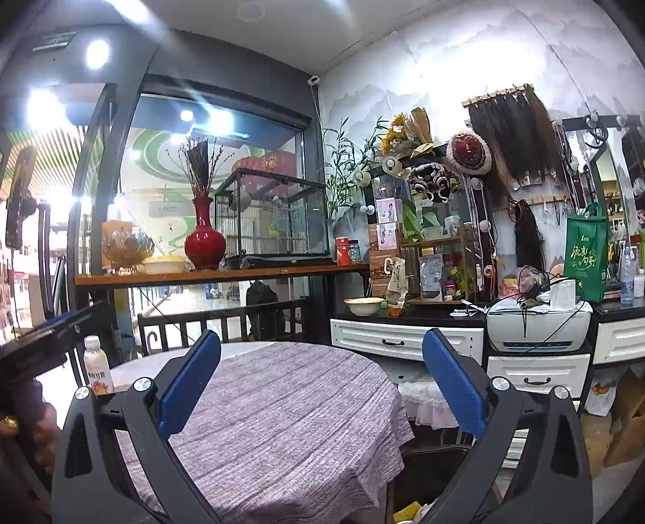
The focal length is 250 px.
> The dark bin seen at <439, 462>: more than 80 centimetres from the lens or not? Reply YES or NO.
NO.
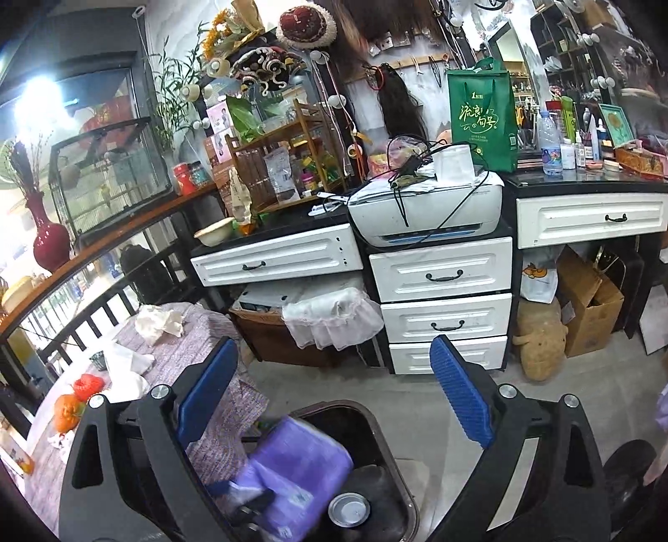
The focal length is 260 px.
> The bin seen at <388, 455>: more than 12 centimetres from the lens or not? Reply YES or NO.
YES.
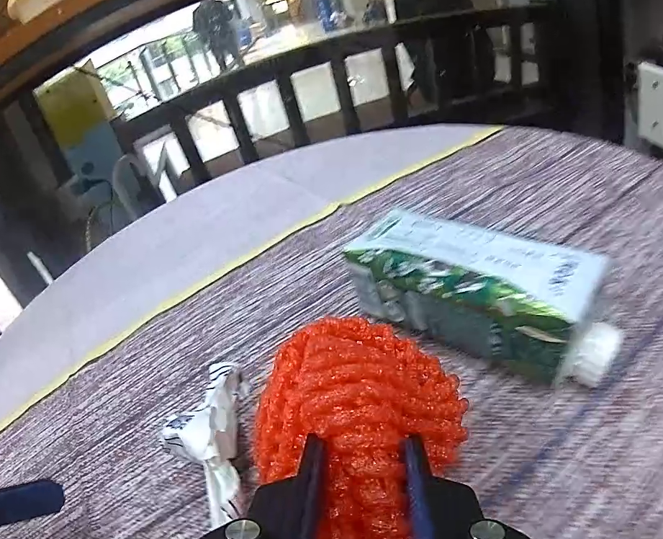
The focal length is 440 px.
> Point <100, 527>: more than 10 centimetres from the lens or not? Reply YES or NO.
YES.
